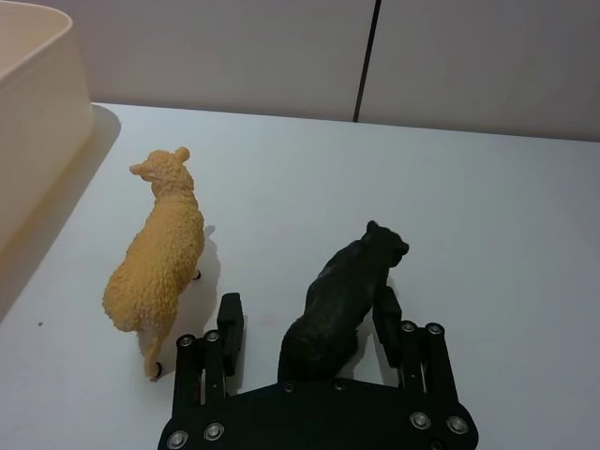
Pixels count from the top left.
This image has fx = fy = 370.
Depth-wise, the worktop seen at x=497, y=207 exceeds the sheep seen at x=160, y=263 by 142 millimetres.
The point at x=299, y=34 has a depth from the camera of 312 millimetres.
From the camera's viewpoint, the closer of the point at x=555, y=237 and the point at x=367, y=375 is the point at x=367, y=375.
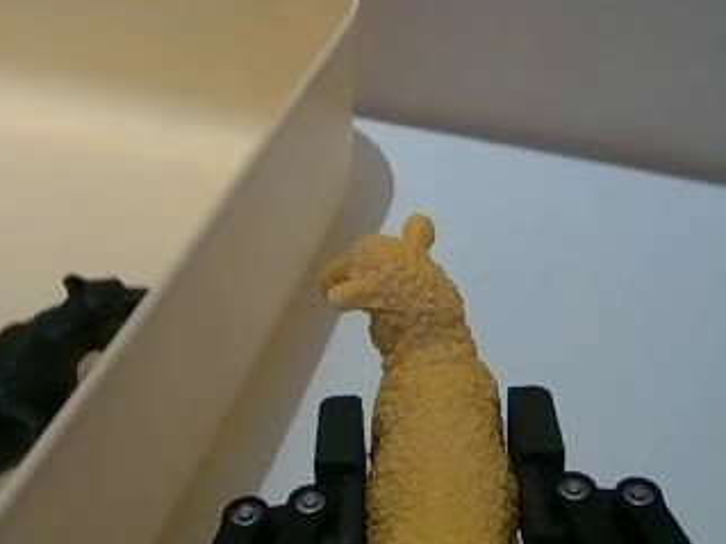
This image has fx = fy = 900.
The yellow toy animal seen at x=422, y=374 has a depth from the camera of 165 millimetres.
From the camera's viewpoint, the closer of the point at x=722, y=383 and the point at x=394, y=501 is the point at x=394, y=501.
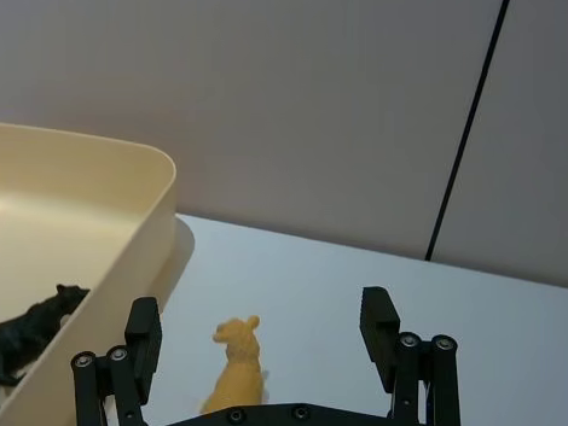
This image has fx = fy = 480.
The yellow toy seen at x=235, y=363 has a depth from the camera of 260 millimetres.
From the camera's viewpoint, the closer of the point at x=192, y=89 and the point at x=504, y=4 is the point at x=504, y=4.
